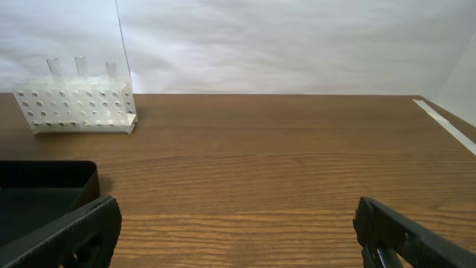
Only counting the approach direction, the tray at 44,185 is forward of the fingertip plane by 150 mm.
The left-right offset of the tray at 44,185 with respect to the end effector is 273 mm to the left.
